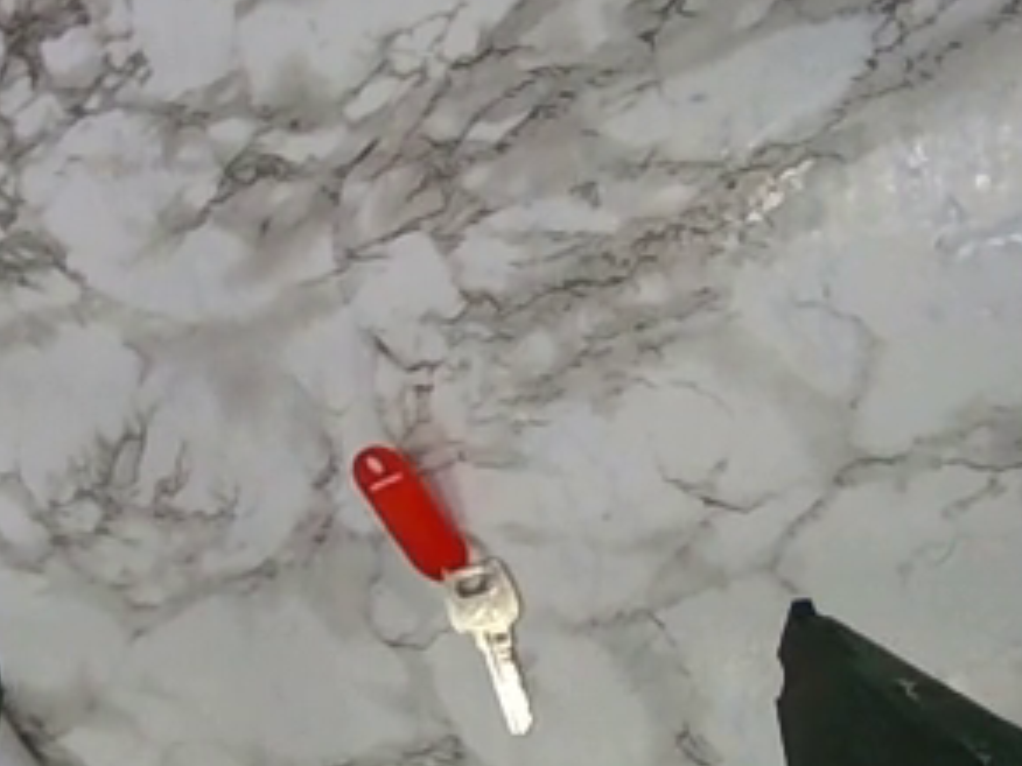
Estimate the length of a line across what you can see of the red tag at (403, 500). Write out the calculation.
Actual span ~ 4.6 cm
Endpoints: (368, 447), (451, 572)
Span in pixels = sqrt((451 - 368)**2 + (572 - 447)**2) = 150 px
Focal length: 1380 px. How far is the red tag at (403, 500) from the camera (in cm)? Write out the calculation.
Depth = focal length * actual span / span in pixels = 1380 * 4.6 / 150 = 42.3 cm
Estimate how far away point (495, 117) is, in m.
0.388
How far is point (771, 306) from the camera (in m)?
0.339
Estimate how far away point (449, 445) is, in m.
0.418
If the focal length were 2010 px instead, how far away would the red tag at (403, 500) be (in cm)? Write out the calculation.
Depth = focal length * actual span / span in pixels = 2010 * 4.6 / 150 = 61.6 cm
